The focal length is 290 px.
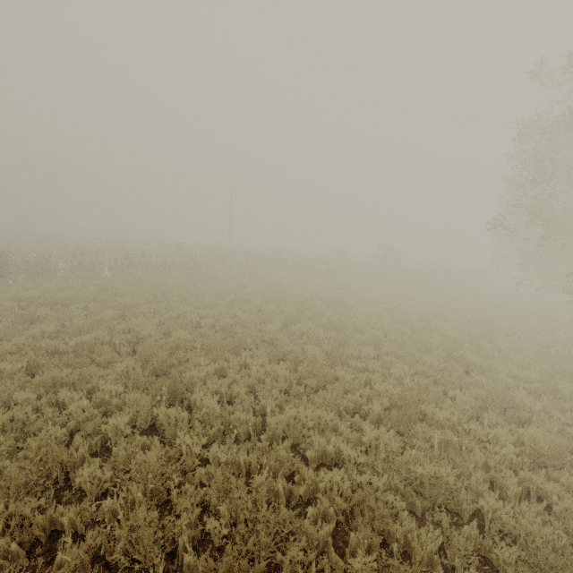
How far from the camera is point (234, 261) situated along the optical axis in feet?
86.2

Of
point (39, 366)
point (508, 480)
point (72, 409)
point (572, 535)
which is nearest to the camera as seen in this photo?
point (572, 535)

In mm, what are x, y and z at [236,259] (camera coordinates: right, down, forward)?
(-4566, -2509, 26328)

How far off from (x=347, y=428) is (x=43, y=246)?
1250 inches

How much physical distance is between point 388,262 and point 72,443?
3138cm

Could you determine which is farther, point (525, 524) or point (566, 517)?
point (566, 517)

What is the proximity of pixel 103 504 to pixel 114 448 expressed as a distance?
3.31 ft

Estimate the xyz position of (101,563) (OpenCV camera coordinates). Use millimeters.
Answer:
(-2130, 3192, 3301)

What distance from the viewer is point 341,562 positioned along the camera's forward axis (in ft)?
11.0

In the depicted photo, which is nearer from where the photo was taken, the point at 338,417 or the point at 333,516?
the point at 333,516

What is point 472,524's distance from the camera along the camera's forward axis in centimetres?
397

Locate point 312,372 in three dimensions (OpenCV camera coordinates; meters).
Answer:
(0.68, 2.19, 7.34)

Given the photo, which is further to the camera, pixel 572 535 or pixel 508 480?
pixel 508 480

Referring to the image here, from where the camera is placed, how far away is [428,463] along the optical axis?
4305 millimetres

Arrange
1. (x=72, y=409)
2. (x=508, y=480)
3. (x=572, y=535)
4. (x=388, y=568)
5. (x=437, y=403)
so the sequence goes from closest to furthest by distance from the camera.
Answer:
(x=388, y=568) < (x=572, y=535) < (x=508, y=480) < (x=72, y=409) < (x=437, y=403)

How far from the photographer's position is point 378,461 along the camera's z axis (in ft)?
14.7

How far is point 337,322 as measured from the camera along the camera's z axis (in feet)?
37.7

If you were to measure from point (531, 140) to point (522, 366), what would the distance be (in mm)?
12894

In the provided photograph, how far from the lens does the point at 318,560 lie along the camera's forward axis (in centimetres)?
347

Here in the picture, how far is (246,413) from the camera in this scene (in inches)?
220

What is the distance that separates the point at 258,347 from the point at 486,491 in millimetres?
6650

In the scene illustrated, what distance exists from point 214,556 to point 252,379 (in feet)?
12.6

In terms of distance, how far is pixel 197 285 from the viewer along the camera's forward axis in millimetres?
16578
